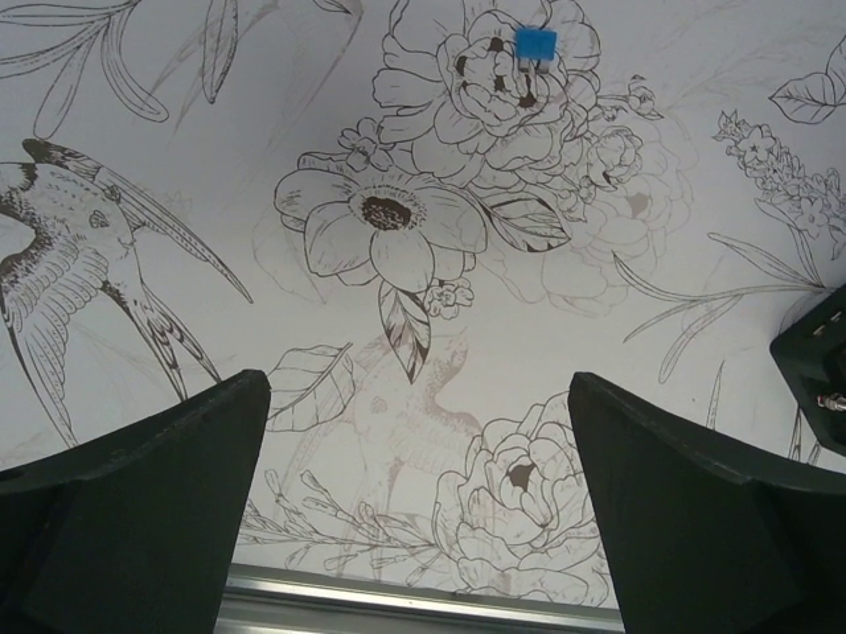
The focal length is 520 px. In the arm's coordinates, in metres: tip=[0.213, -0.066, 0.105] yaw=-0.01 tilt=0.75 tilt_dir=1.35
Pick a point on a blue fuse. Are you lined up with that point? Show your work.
Blue fuse: pixel (536, 42)
Going straight down, the gripper lands at: (371, 325)
Error right in the picture ≈ 0.078 m
Error up in the picture ≈ 0.132 m
Picture right, in the arm's axes = (cos(yaw), sin(yaw)) = (cos(-0.01), sin(-0.01)) = (1.000, -0.010)
Picture up, in the arm's axes = (-sin(yaw), cos(yaw)) = (0.010, 1.000)
Move = error right × picture right + error up × picture up = 0.078 × (1.000, -0.010) + 0.132 × (0.010, 1.000) = (0.079, 0.131) m
Goal = tip + move = (0.213, -0.066) + (0.079, 0.131) = (0.292, 0.065) m
Length of the move = √(0.079² + 0.131²) = 0.153 m
Lined up (within 0.02 m)? 0.153 ≥ 0.02, so no
